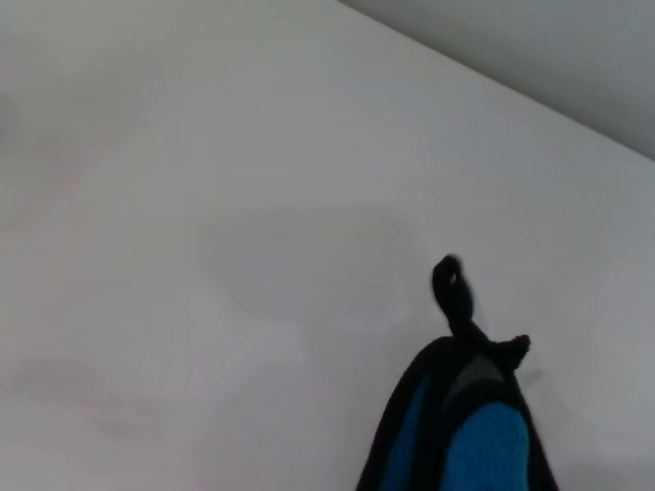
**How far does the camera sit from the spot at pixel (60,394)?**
270 millimeters

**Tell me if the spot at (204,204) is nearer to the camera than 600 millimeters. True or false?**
true

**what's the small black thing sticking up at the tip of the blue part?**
a little loop with a knot

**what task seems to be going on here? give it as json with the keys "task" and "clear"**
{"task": "unknown, nothing is clearly being handled", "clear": false}

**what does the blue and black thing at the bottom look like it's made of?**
some kind of fabric

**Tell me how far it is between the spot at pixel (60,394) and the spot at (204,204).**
116 millimeters

